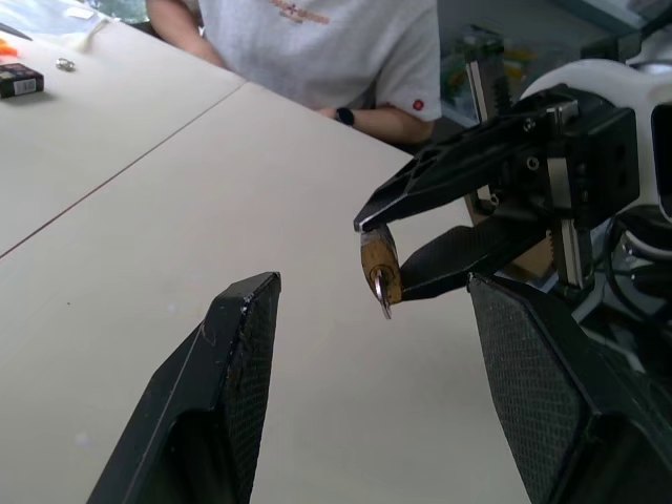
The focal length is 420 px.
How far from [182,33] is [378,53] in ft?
1.185

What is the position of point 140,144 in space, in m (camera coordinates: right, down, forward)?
(-0.180, -0.100, 0.378)

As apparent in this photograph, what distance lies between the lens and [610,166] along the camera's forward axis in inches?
5.38

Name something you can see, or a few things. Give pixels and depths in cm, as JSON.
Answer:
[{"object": "grey shirt", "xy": [324, 42], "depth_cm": 72.4}]

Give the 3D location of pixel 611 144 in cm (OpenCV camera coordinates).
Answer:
(9.0, -3.6, 13.4)

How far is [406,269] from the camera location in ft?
0.489

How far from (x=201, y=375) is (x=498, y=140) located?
12.3cm

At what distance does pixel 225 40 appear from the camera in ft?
2.461

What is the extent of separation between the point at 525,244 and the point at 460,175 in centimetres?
4.8

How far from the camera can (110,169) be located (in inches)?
13.13

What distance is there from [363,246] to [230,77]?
58.9 cm

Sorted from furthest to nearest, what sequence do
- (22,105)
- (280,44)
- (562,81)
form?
1. (280,44)
2. (22,105)
3. (562,81)

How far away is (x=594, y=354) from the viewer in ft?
0.211

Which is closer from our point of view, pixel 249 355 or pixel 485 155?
pixel 249 355

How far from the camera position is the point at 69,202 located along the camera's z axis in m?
0.287

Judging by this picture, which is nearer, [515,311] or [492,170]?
[515,311]

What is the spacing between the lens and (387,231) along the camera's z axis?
0.442ft

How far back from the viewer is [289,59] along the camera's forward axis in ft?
2.432
